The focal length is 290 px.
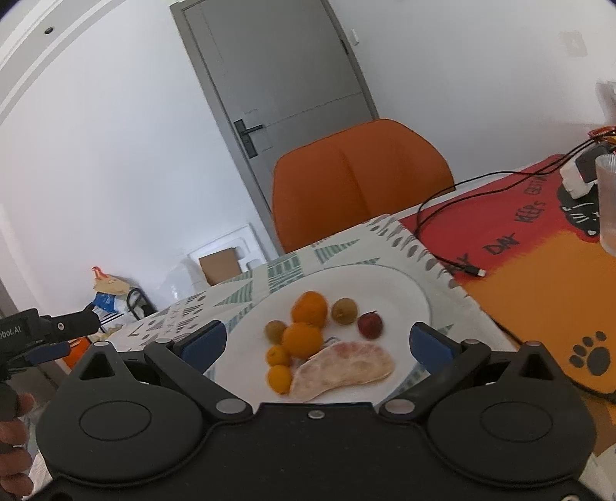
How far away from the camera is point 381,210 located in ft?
2.441

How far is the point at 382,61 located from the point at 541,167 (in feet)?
3.409

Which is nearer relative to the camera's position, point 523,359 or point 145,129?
point 523,359

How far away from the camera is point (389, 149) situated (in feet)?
2.321

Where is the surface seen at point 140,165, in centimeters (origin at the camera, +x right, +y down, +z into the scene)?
(-107.1, -55.0, 144.9)

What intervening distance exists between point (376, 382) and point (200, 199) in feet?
5.348

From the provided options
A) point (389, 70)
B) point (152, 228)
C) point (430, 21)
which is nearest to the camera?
point (430, 21)

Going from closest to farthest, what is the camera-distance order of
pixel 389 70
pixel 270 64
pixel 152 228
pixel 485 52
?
1. pixel 485 52
2. pixel 389 70
3. pixel 270 64
4. pixel 152 228

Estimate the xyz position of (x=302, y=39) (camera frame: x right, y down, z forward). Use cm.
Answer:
(-8.8, -124.1, 131.2)

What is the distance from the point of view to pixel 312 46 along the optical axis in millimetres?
1337

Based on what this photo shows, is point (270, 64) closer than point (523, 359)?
No

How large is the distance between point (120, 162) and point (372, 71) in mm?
1572

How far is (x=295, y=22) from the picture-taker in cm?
126.1

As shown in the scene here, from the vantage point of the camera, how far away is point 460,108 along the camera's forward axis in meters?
0.811

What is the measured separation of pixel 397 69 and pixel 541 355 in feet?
4.416

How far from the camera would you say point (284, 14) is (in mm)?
1229

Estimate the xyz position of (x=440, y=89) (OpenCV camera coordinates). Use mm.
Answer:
(449, -607, 857)

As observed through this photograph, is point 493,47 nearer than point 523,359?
No

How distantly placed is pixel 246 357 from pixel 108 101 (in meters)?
1.895

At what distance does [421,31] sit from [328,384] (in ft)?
3.590

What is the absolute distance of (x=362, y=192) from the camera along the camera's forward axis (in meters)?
0.748

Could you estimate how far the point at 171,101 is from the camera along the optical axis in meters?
1.340

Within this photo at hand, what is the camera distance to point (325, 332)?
290 mm
